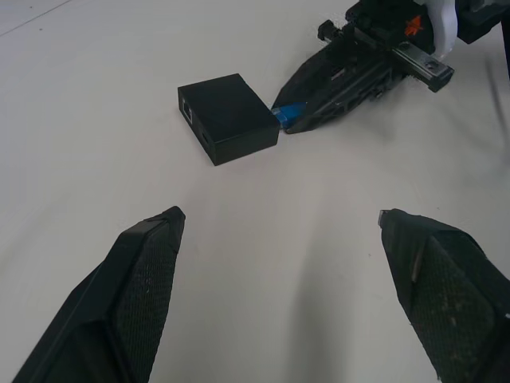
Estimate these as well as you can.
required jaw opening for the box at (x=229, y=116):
5 cm.
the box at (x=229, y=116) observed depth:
19 cm.
